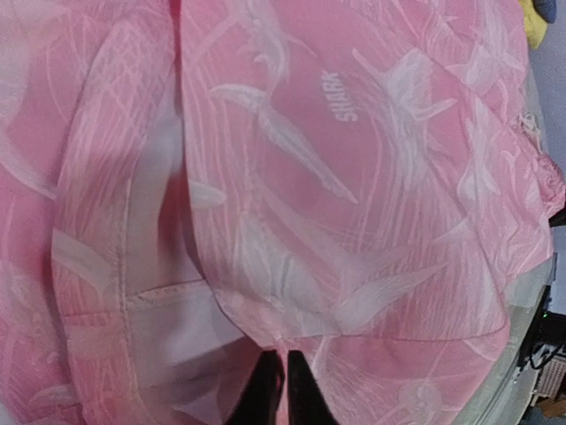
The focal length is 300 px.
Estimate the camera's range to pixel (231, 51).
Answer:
4.0 in
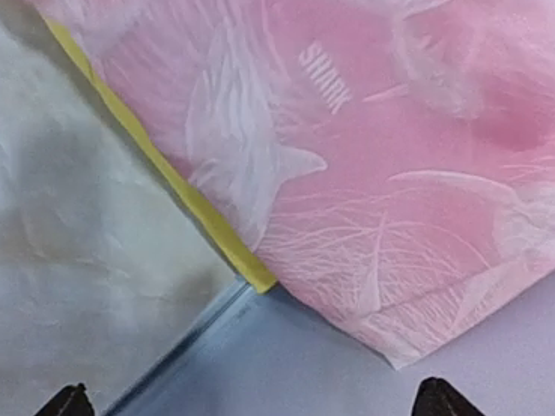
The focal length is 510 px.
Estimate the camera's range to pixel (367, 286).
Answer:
7.4 in
